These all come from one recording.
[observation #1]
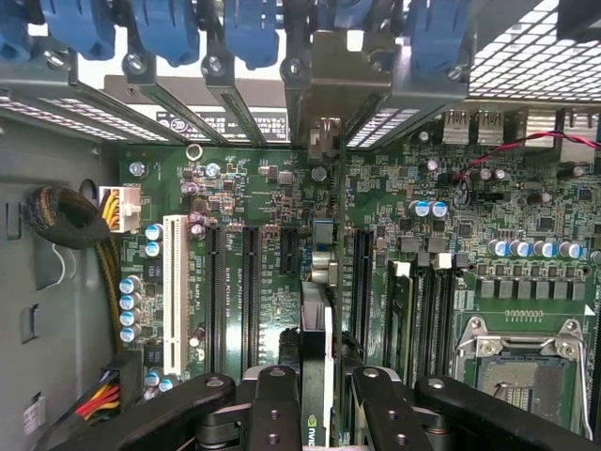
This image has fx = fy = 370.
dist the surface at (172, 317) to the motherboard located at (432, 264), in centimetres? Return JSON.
{"value_cm": 14.3}
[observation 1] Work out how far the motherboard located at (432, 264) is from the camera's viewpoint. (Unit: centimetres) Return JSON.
{"value_cm": 20.0}
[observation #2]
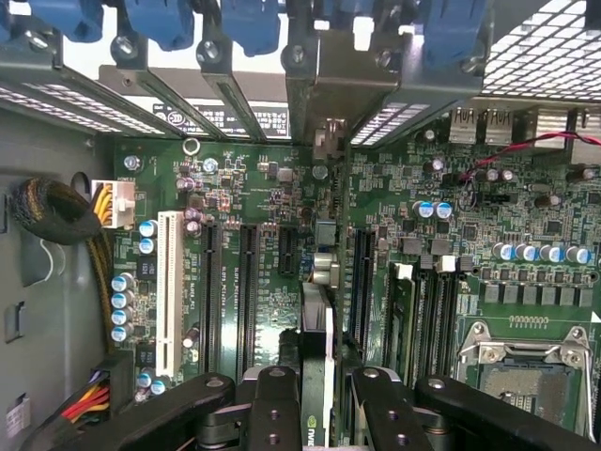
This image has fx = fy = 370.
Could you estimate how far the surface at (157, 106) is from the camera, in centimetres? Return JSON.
{"value_cm": 13.3}
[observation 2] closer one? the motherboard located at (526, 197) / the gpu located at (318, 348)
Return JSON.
{"value": "gpu"}
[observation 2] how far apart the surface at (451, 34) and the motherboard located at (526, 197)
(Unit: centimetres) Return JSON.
{"value_cm": 15.5}
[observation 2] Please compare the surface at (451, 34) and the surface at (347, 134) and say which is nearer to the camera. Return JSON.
{"value": "surface at (451, 34)"}
